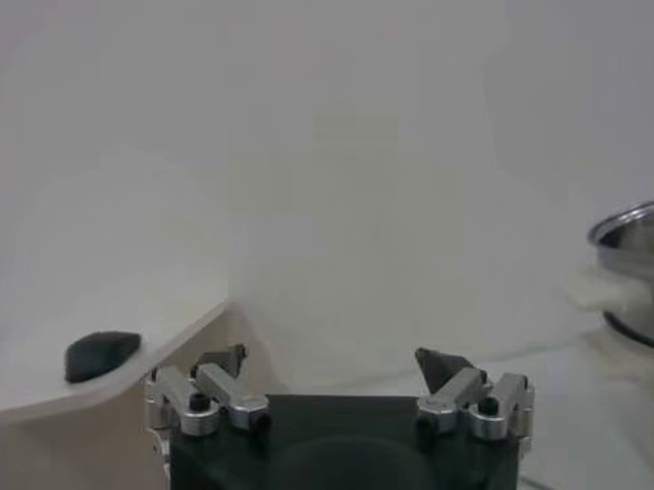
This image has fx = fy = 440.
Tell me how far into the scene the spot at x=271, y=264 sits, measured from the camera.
The spot at x=271, y=264 sits about 28.4 in away.
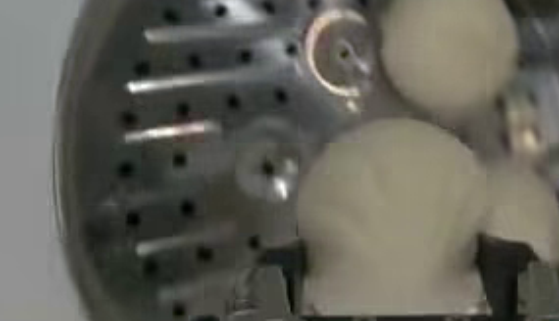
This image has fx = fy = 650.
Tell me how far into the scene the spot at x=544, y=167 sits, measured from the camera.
The spot at x=544, y=167 sits about 14.1 in away.
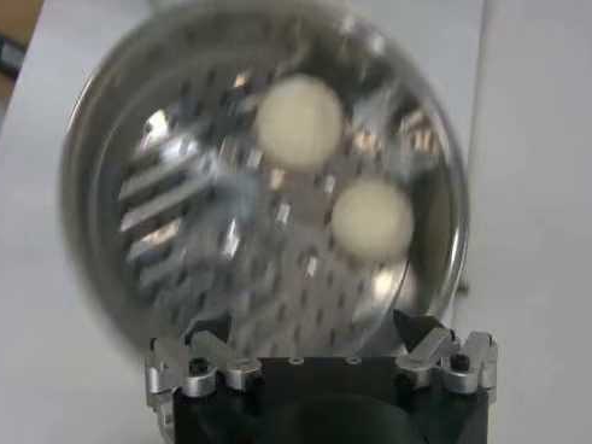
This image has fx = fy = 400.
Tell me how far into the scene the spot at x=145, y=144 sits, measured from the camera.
The spot at x=145, y=144 sits about 12.6 in away.
